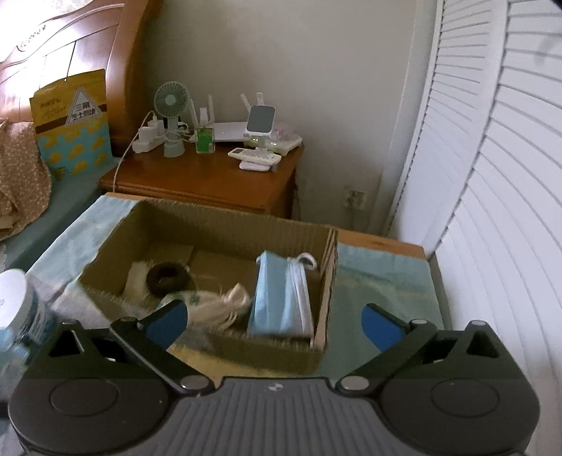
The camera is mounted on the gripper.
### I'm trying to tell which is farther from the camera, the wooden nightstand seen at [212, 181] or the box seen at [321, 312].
wooden nightstand

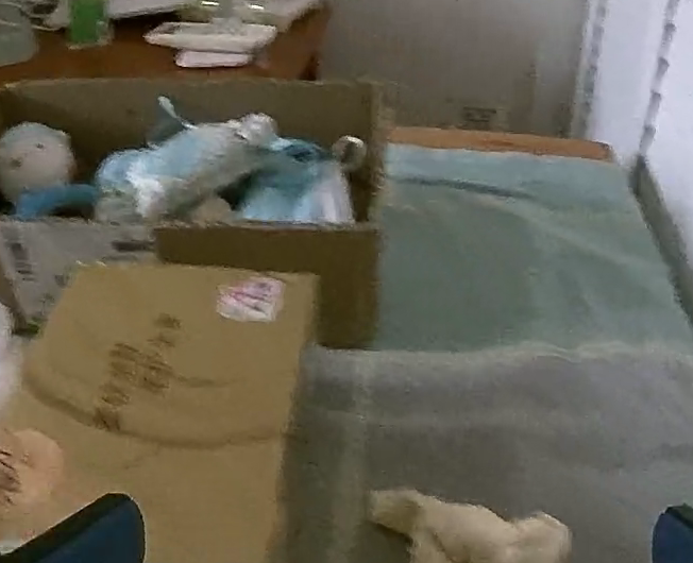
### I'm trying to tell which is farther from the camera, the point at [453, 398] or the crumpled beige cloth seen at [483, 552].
point at [453, 398]

